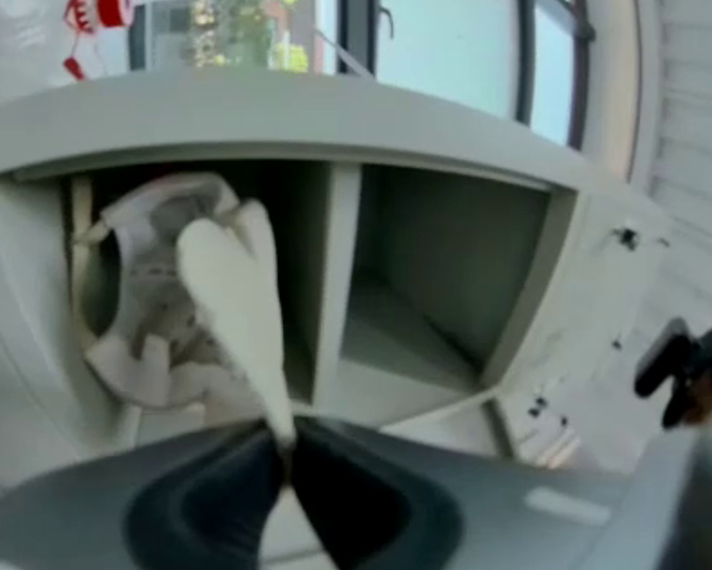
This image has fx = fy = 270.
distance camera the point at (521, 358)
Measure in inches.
It's about 12.7 inches away.
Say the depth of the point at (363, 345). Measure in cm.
Depth: 39.9 centimetres.
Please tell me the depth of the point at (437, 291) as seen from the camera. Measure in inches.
Approximately 17.9 inches.
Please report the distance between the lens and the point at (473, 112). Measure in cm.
Estimated at 13.8 centimetres.
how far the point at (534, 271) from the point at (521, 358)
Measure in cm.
Best guess: 11.0 centimetres.
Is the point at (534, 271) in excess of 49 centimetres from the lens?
no
